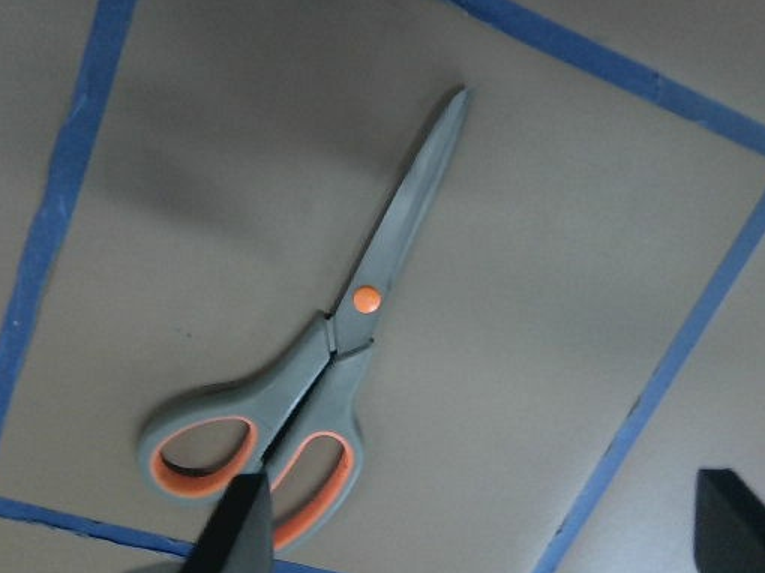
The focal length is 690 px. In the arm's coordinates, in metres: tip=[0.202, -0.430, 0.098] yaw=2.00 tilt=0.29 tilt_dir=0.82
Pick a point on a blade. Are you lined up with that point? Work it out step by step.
Blade: pixel (392, 240)
Where the gripper would land: (424, 292)
Offset right in the image ~ -0.012 m
Offset up in the image ~ 0.023 m
Image right, in the arm's axes = (cos(yaw), sin(yaw)) = (cos(2.00), sin(2.00)) = (-0.416, 0.909)
Image up, in the arm's axes = (-sin(yaw), cos(yaw)) = (-0.909, -0.416)
Move = offset right * image right + offset up * image up = -0.012 * (-0.416, 0.909) + 0.023 * (-0.909, -0.416) = (-0.016, -0.020) m
Goal = tip + move = (0.202, -0.430) + (-0.016, -0.020) = (0.186, -0.450) m
Length of the move = sqrt((-0.016)**2 + (-0.020)**2) = 0.026 m
Lined up (within 0.02 m)? 0.026 >= 0.02, so no
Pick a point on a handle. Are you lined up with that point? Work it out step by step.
Handle: pixel (324, 416)
Where the gripper would land: (424, 292)
Offset right in the image ~ -0.040 m
Offset up in the image ~ -0.044 m
Image right, in the arm's axes = (cos(yaw), sin(yaw)) = (cos(2.00), sin(2.00)) = (-0.416, 0.909)
Image up, in the arm's axes = (-sin(yaw), cos(yaw)) = (-0.909, -0.416)
Move = offset right * image right + offset up * image up = -0.040 * (-0.416, 0.909) + (-0.044) * (-0.909, -0.416) = (0.057, -0.018) m
Goal = tip + move = (0.202, -0.430) + (0.057, -0.018) = (0.259, -0.448) m
Length of the move = sqrt(0.057**2 + (-0.018)**2) = 0.060 m
Lined up (within 0.02 m)? 0.060 >= 0.02, so no
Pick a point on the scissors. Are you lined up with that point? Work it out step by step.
Scissors: pixel (297, 402)
Where the gripper would land: (424, 292)
Offset right in the image ~ -0.049 m
Offset up in the image ~ -0.037 m
Image right, in the arm's axes = (cos(yaw), sin(yaw)) = (cos(2.00), sin(2.00)) = (-0.416, 0.909)
Image up, in the arm's axes = (-sin(yaw), cos(yaw)) = (-0.909, -0.416)
Move = offset right * image right + offset up * image up = -0.049 * (-0.416, 0.909) + (-0.037) * (-0.909, -0.416) = (0.054, -0.029) m
Goal = tip + move = (0.202, -0.430) + (0.054, -0.029) = (0.256, -0.459) m
Length of the move = sqrt(0.054**2 + (-0.029)**2) = 0.061 m
Lined up (within 0.02 m)? 0.061 >= 0.02, so no
